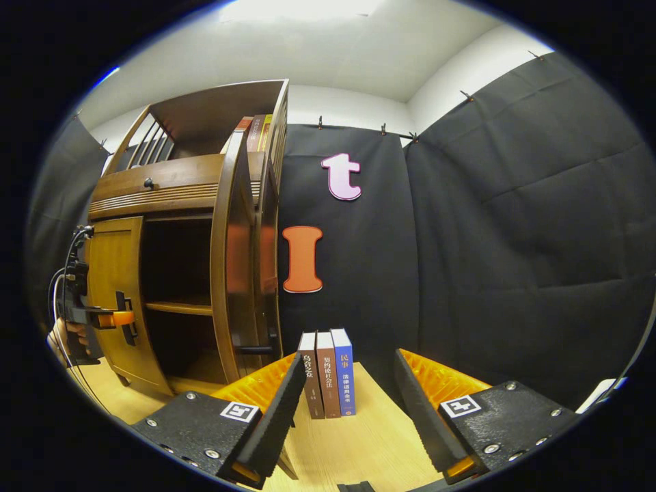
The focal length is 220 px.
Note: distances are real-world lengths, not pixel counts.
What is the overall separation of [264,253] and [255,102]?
71.7 cm

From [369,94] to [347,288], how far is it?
262.1cm

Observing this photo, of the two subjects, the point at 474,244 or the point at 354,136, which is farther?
the point at 354,136

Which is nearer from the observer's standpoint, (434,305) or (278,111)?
(278,111)

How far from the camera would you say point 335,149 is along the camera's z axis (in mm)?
1119

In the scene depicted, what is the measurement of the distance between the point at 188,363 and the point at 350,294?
79.1cm

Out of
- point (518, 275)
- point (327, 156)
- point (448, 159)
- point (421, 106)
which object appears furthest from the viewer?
point (421, 106)

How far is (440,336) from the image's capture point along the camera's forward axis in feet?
2.618

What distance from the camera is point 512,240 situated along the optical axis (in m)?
0.542

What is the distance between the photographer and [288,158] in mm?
1051

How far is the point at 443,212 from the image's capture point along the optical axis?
3.024 feet

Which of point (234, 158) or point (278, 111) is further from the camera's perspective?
point (278, 111)

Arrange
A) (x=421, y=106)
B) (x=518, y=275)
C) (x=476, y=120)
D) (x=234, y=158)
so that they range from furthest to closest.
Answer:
1. (x=421, y=106)
2. (x=476, y=120)
3. (x=518, y=275)
4. (x=234, y=158)

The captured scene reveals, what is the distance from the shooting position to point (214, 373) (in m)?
0.564

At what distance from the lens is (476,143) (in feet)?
2.259

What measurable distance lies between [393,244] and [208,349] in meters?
1.027

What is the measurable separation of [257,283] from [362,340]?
71.5cm

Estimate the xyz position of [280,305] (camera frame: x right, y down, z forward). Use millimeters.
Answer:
(-212, 297, 916)

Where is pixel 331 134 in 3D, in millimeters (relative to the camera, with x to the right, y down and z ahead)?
(9, -748, 1148)

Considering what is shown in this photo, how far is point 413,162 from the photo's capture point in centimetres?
118.0

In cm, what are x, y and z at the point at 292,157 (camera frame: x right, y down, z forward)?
(-19.0, -52.7, 105.7)

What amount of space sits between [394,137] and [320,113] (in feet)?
3.532

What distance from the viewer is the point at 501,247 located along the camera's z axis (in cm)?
58.4
